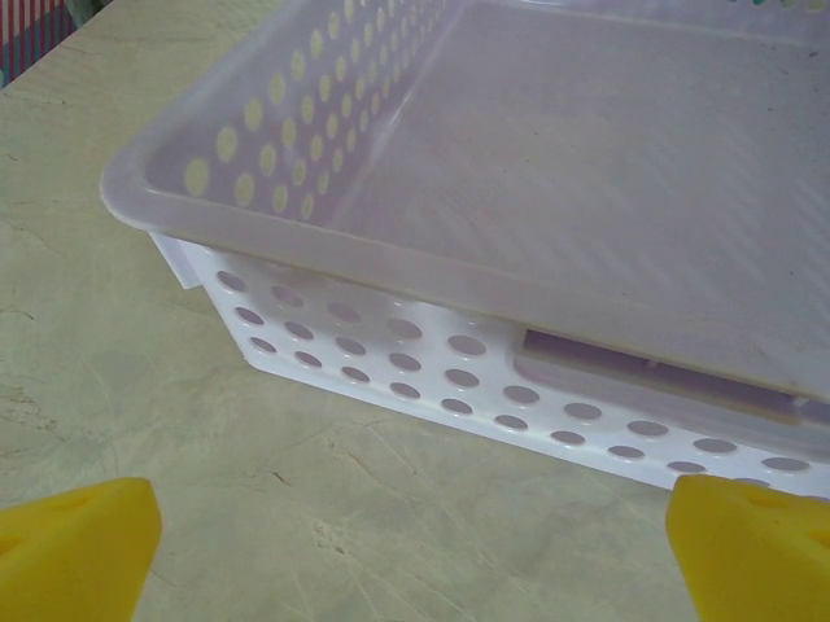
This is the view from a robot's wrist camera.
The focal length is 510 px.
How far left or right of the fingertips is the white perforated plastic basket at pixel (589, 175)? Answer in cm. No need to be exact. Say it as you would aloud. eight centimetres to the right
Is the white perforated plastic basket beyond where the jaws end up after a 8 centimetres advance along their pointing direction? yes
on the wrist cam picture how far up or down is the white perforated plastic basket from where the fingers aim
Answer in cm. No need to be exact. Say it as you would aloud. three centimetres up
